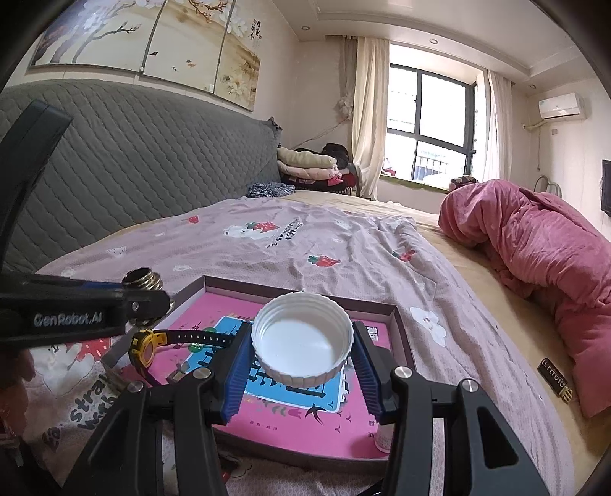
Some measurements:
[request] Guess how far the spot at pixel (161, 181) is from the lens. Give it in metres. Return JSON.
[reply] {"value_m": 0.75}
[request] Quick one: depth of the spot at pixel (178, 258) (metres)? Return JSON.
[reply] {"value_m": 0.47}
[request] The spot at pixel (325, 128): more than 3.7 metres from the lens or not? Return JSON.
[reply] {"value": false}
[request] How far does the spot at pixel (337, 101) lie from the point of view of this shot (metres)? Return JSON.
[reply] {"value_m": 2.34}
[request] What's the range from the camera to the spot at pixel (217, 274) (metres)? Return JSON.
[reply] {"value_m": 0.43}
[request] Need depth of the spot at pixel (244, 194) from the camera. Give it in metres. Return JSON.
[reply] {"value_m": 1.37}
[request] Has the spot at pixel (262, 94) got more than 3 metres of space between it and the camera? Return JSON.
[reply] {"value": false}
